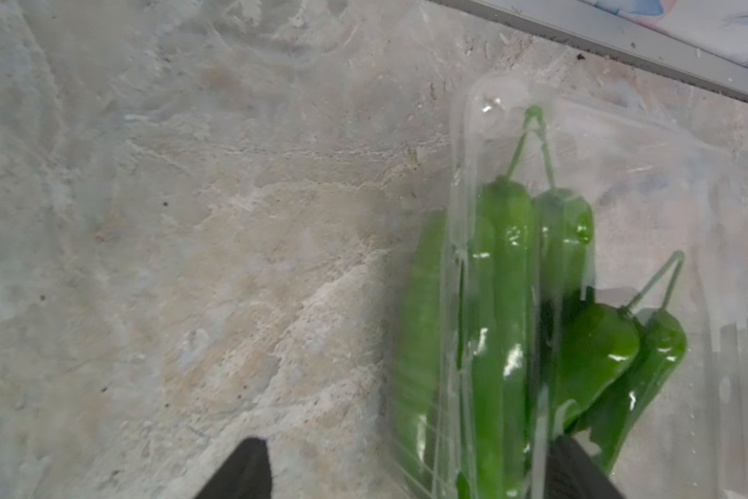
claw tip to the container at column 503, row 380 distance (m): 0.06
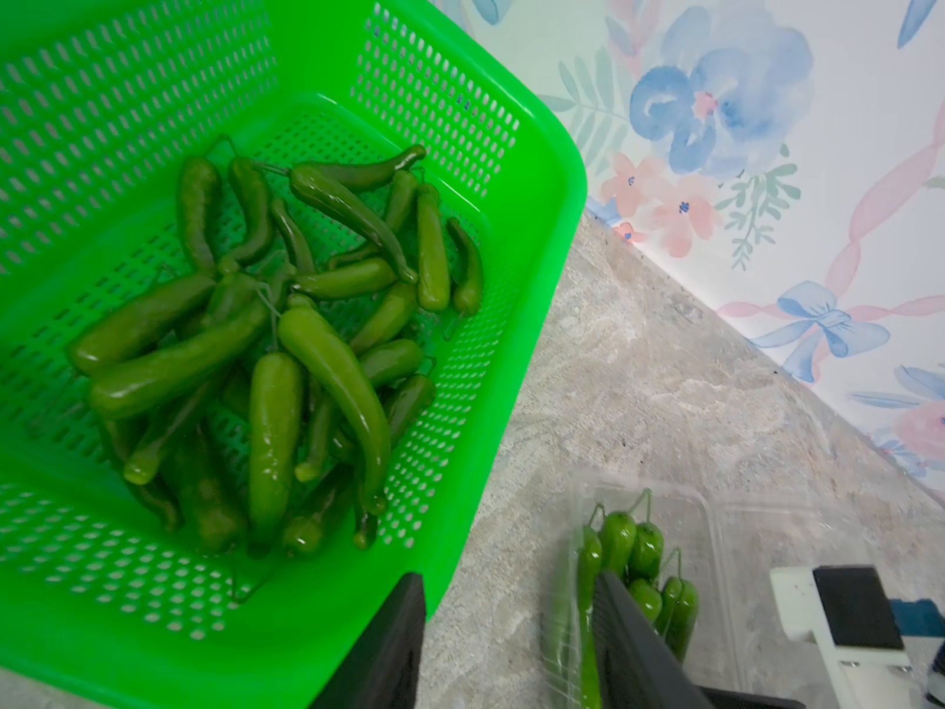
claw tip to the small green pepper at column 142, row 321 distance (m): 0.20
